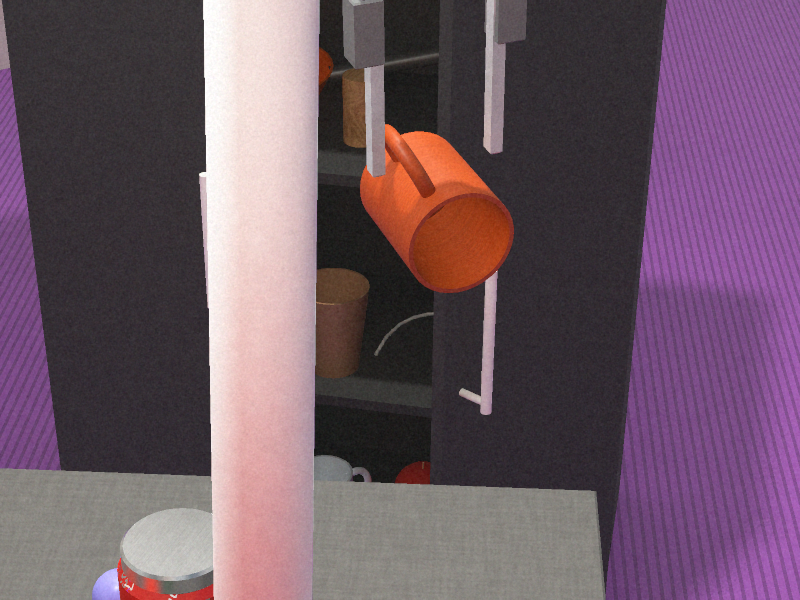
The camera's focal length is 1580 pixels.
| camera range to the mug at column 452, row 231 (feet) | 3.4 |
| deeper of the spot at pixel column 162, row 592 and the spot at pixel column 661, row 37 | spot at pixel column 661, row 37 |
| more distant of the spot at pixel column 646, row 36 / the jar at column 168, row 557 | spot at pixel column 646, row 36 |
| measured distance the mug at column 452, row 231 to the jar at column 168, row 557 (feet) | 0.9 |
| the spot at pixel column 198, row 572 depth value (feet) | 3.3 |
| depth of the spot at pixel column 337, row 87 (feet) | 6.6 |
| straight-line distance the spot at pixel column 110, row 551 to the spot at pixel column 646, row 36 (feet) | 2.5 |
